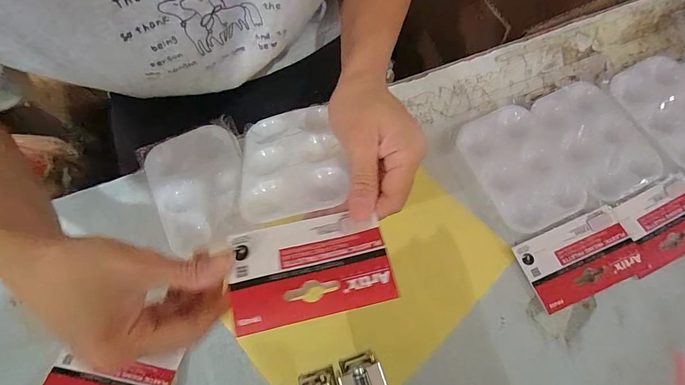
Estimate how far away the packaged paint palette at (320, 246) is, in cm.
26.1
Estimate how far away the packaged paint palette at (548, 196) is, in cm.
34.2
